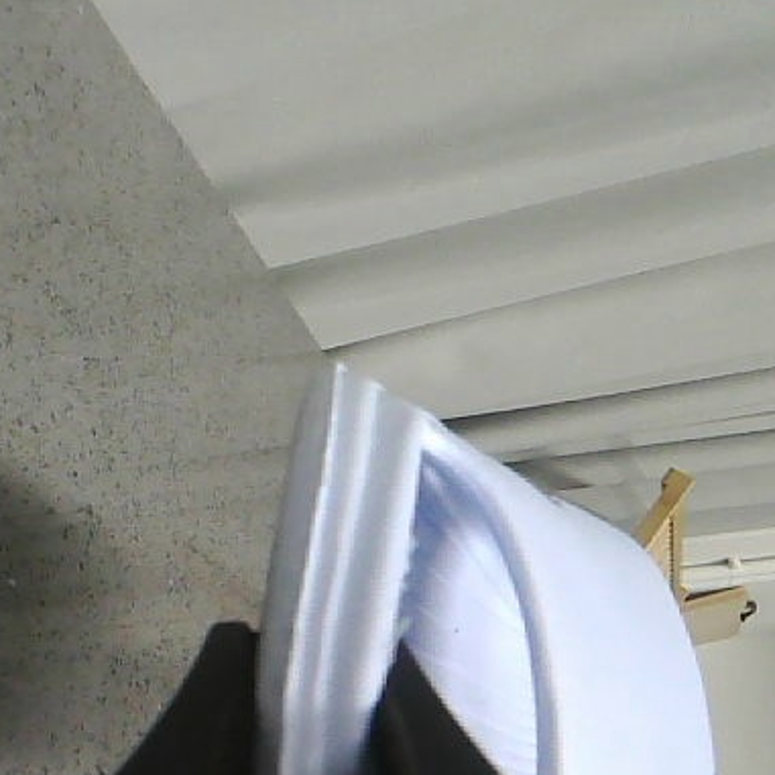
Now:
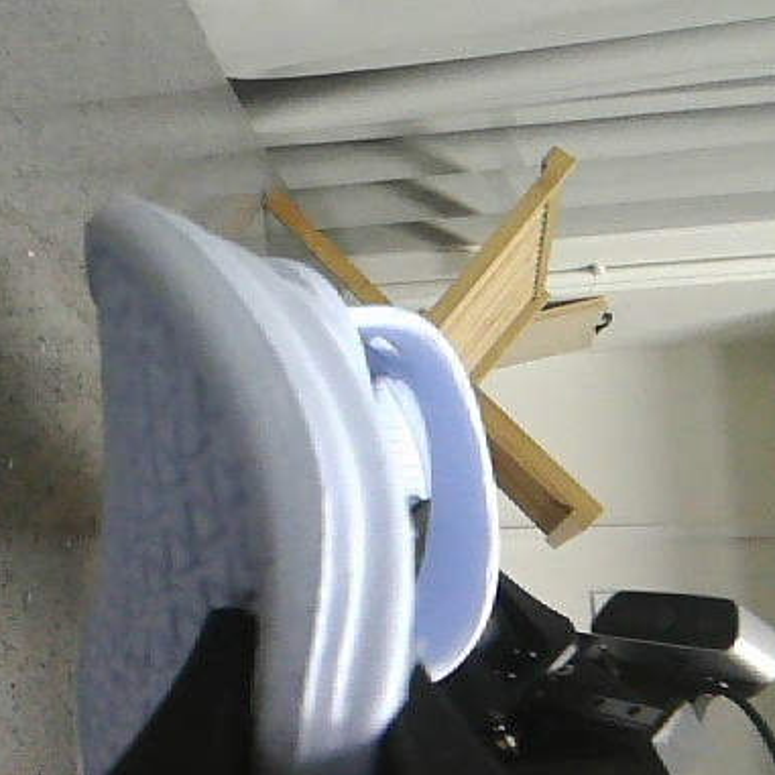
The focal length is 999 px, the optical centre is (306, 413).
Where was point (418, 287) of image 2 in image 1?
hidden
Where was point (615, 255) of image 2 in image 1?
[748, 549]
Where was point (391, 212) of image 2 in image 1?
hidden
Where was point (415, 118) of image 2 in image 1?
[536, 447]
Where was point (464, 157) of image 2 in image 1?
[589, 474]
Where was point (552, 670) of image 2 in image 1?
out of view
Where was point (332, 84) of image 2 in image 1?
[463, 424]
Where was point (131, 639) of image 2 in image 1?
out of view
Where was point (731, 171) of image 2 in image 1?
out of view
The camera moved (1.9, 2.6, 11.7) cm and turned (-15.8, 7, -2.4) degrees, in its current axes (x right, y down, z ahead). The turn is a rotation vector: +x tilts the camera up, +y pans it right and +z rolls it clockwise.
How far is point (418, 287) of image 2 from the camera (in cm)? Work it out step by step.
Same point in image 1: hidden, so can't triangulate
Estimated depth ~ 144.0 cm
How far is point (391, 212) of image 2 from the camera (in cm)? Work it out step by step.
Same point in image 1: hidden, so can't triangulate
Estimated depth ~ 118.3 cm
